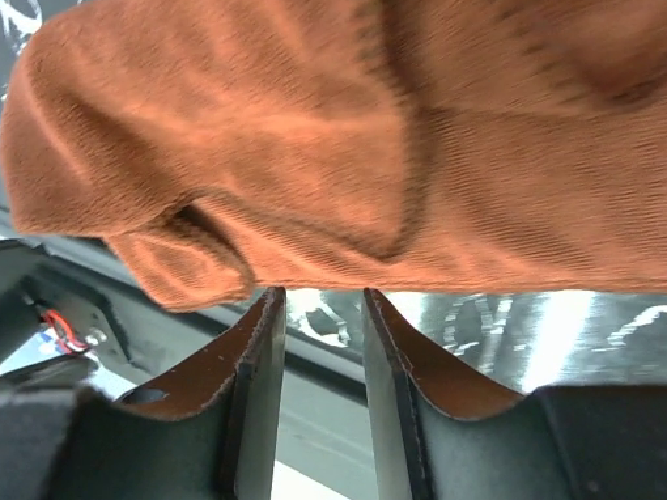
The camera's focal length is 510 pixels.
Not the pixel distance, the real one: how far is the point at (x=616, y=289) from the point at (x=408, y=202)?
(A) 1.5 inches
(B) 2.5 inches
B

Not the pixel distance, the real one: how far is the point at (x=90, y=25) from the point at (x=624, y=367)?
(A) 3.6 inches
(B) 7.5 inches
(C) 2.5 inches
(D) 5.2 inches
B

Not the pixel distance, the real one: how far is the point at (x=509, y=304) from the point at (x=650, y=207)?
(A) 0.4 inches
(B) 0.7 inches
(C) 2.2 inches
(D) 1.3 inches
C

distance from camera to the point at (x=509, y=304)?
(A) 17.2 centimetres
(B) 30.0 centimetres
A

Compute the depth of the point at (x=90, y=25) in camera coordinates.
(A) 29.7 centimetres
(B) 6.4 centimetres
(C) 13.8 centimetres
C

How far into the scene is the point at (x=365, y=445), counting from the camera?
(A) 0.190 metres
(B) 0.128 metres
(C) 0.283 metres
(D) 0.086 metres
C

